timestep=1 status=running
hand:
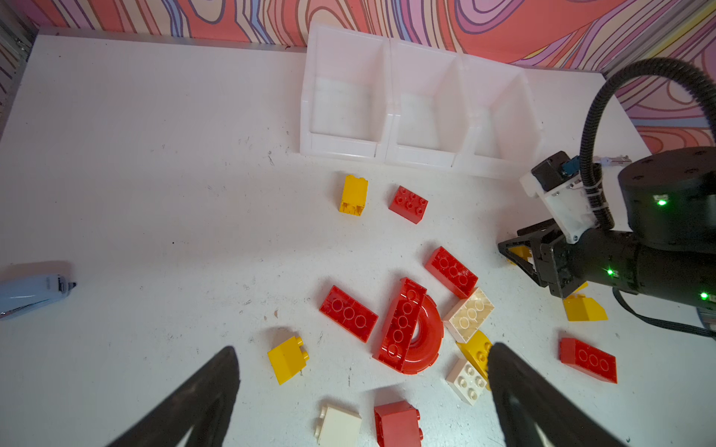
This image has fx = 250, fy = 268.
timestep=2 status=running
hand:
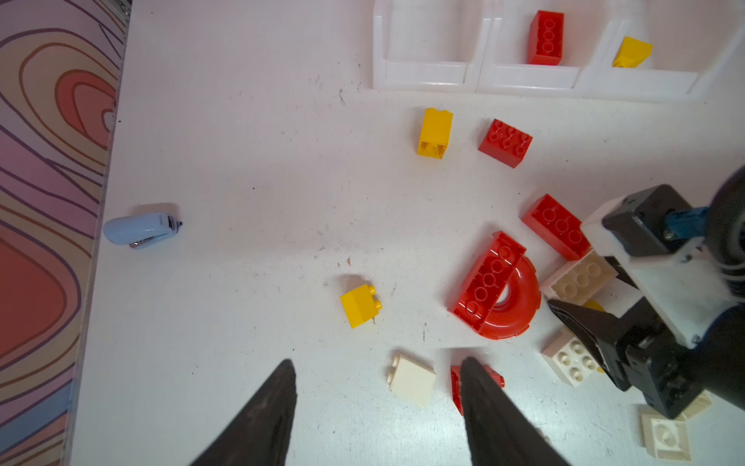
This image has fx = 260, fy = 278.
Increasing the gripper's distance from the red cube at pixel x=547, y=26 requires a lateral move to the left.
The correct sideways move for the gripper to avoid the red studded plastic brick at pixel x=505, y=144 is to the left.
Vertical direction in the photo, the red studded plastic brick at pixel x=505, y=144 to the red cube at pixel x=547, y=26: up.
